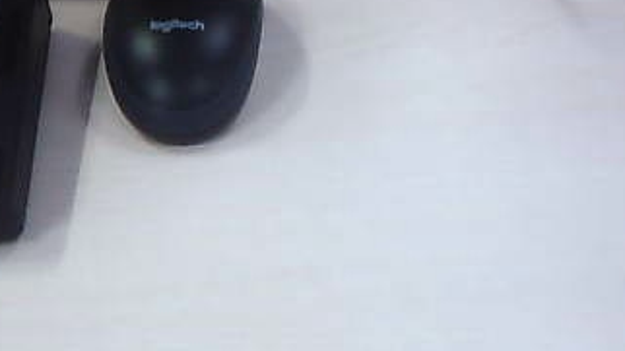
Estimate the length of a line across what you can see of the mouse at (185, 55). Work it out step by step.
Real size ≈ 5.8 cm
Endpoints: (102, 43), (257, 67)
Apparent size = √((257 - 102)² + (67 - 43)²) = 157 px
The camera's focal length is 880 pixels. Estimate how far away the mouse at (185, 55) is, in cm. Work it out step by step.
Depth = focal length × real size / apparent size = 880 × 5.8 / 157 = 32.5 cm
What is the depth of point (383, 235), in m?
0.28
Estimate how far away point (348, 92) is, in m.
0.34
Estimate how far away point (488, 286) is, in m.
0.27
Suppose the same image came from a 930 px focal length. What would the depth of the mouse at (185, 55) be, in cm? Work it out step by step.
Depth = focal length × real size / apparent size = 930 × 5.8 / 157 = 34.4 cm
